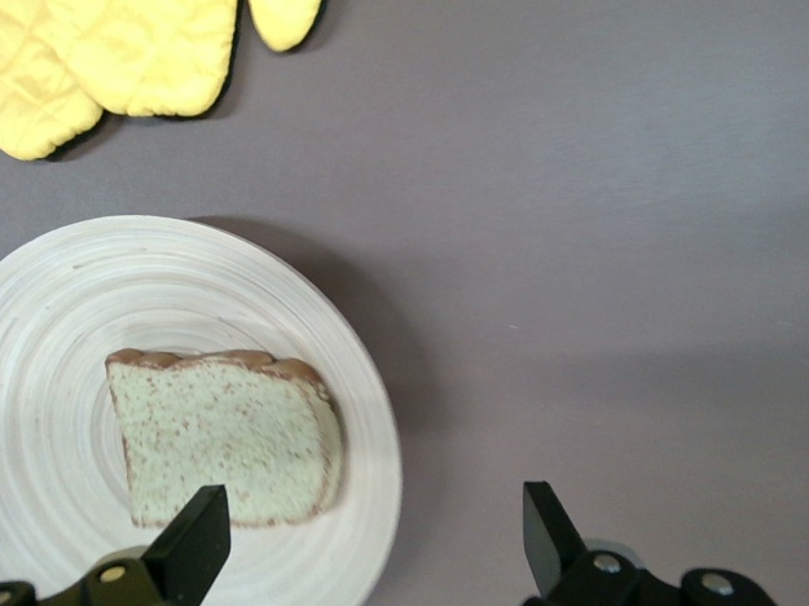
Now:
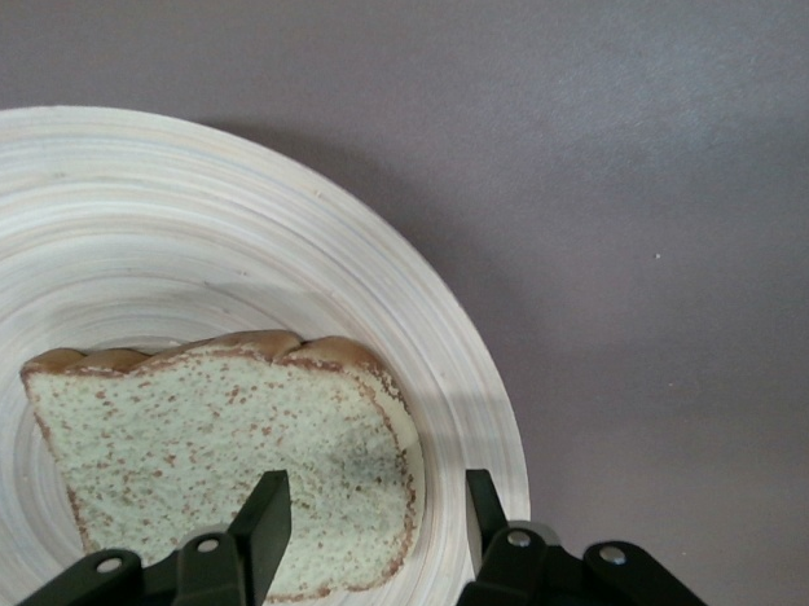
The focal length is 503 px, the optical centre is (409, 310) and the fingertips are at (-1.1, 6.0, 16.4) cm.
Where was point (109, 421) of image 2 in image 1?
[152, 396]
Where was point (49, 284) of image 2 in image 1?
[128, 309]
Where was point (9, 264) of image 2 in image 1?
[107, 296]
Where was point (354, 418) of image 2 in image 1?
[296, 410]
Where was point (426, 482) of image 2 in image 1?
[341, 457]
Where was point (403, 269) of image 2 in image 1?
[332, 324]
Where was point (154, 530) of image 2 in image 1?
[171, 469]
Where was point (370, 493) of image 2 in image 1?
[303, 459]
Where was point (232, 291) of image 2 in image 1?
[234, 324]
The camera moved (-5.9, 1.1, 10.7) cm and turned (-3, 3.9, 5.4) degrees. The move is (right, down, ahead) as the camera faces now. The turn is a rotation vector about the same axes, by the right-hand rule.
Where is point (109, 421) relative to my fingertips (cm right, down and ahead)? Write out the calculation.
Match in image 1: (152, 396)
Lens distortion: small
Without the rotation = (152, 396) rotated by (3, -3.9, -5.4) degrees = (118, 398)
Parallax in y = 398 - 421 = -23 px
Pixels from centre = 398 - 310 = 88 px
Depth = (focal length * move down - pixels from centre * move ahead) / parallax = (503 * 1.1 - 88 * 10.7) / (-23) = (553.3 - 941.6) / (-23) = -388.3 / (-23) = 16.9 cm
Right of the camera = (x - centre x) * depth / focal length = (109 - 409) * 16.9 / 503 = -10.1 cm
Down from the camera = (y - centre y) * depth / focal length = (421 - 310) * 16.9 / 503 = 3.7 cm
From the fingertips = (right, down, depth) - fingertips = (-10.1, 3.7, 16.9) - (-1.1, 6.0, 16.4) = (-9.0, -2.3, 0.5) cm
Between the fingers? no
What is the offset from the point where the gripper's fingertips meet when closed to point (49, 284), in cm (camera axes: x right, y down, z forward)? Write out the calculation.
Match in image 1: (128, 309)
Lens distortion: small
Without the rotation = (128, 309) rotated by (3, -3.9, -5.4) degrees = (81, 311)
Parallax in x = 81 - 49 = 32 px
Pixels from centre = 81 - 409 = -328 px
Depth = (focal length * move right - pixels from centre * move ahead) / parallax = (503 * (-5.9) - (-328) * 10.7) / 32 = (-2967.7 - (-3509.6)) / 32 = 541.9 / 32 = 16.9 cm
Right of the camera: about -12.3 cm
Down from the camera: about -0.9 cm
From the fingertips = (right, down, depth) - fingertips = (-12.3, -0.9, 16.9) - (-1.1, 6.0, 16.4) = (-11.2, -6.9, 0.5) cm
Between the fingers? no
